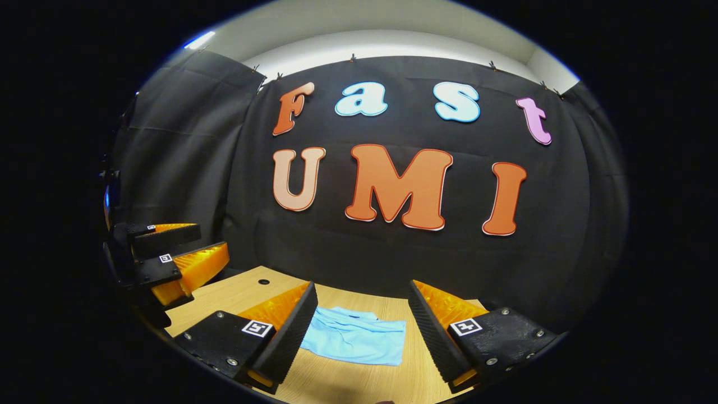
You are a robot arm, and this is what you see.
- pixel (430, 304) vs pixel (374, 245), which is further away
Answer in a sentence.
- I think pixel (374, 245).
- I'd like to know the distance between pixel (469, 242) and pixel (374, 245). Tell me briefly.
- Estimated: 345 mm.
- Please determine whether pixel (263, 101) is closer to the camera than pixel (469, 242). Yes or no?
- no
- Let me know the depth of pixel (433, 322). Tell me briefly.
- 79 mm or so.
- Depth to pixel (231, 179), please. Answer in a sentence.
- The camera is 686 mm from pixel (231, 179).
- Give the depth of pixel (483, 173) relative to the camera. Tell me briefly.
- Somewhere near 511 mm.
- Q: distance between pixel (263, 101) and pixel (231, 179)? Answer in a sentence.
- I get 576 mm.
